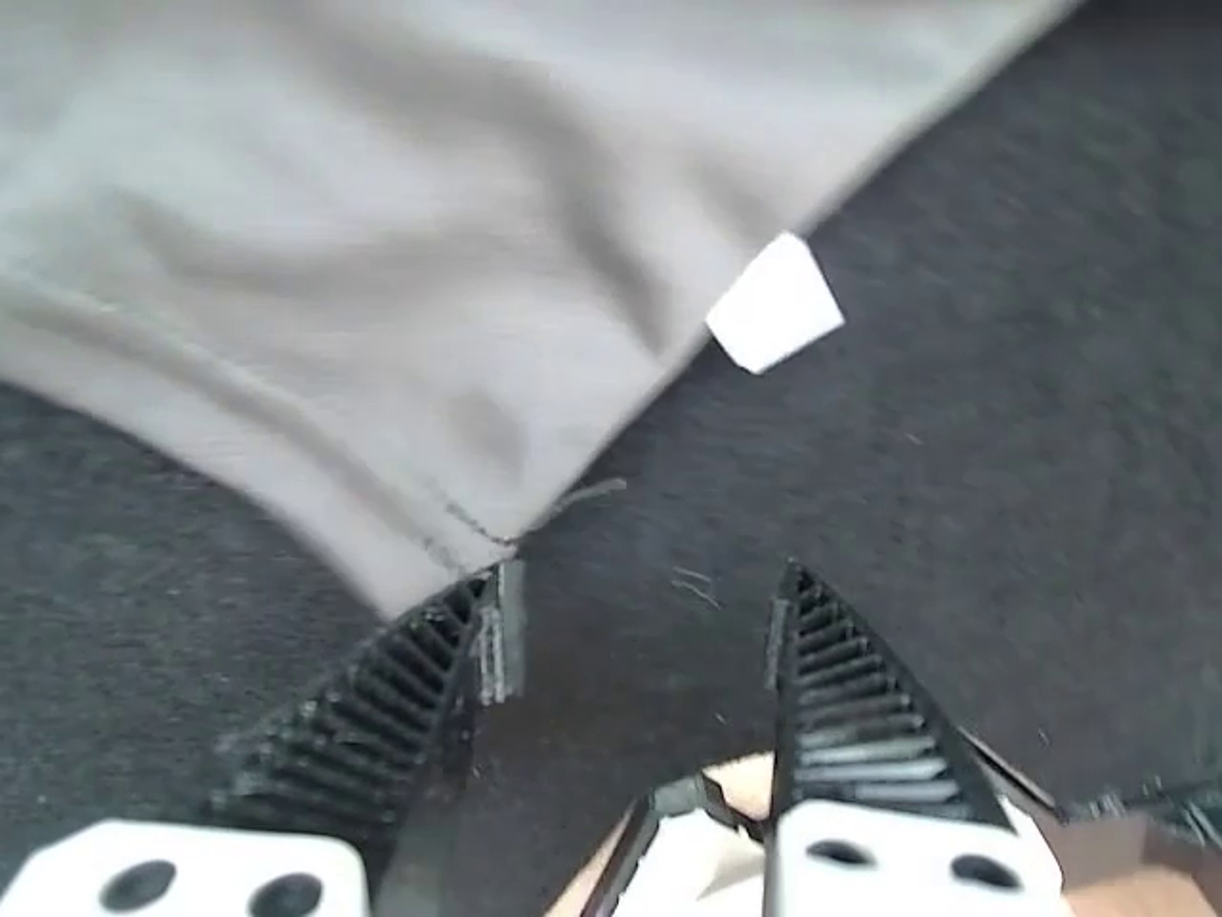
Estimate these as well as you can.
- is the white tag over 0.06 m wide
Yes or no?
= no
- How far from the camera would you say the grey shirt is? I need it in metres. Digits only.
= 0.153
